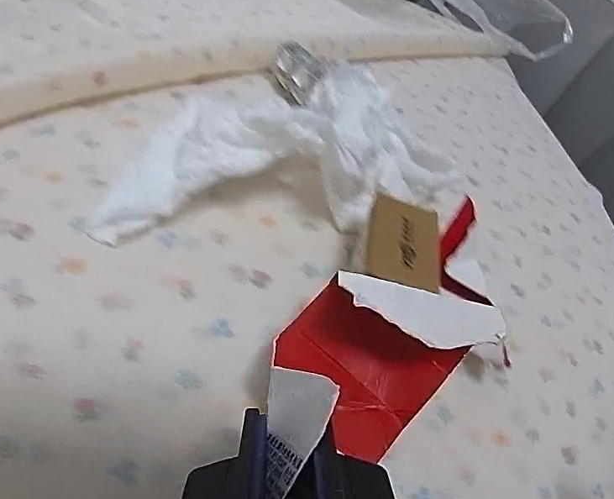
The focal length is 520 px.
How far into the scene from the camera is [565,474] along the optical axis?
0.169 meters

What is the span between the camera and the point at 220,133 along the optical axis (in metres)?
0.193

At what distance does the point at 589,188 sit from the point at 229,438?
369mm

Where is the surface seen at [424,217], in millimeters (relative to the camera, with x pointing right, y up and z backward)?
(44, 12, -191)

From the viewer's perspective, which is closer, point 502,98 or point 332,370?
point 332,370

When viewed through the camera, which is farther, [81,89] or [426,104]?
[426,104]

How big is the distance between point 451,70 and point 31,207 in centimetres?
39.3

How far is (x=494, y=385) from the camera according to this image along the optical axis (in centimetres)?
18.9

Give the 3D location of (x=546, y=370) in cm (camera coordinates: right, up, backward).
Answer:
(10.6, -5.1, -20.6)

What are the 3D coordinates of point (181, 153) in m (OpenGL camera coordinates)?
(-0.048, 0.038, -0.193)

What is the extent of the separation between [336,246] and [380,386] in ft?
0.287

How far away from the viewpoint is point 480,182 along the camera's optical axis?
30.2 cm

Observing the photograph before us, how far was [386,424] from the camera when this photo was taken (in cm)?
13.0

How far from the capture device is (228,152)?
0.623 ft

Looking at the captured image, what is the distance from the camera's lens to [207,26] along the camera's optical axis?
32.6 centimetres

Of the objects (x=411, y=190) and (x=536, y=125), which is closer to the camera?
(x=411, y=190)

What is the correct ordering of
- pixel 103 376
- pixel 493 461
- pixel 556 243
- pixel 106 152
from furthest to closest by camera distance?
pixel 556 243
pixel 106 152
pixel 493 461
pixel 103 376

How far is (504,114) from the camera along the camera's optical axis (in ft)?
1.368

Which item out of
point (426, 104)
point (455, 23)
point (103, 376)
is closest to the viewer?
point (103, 376)

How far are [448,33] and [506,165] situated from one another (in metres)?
0.223

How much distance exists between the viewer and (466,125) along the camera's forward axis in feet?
1.180

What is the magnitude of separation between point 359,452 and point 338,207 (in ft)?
0.382

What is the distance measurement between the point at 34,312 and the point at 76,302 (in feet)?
0.047
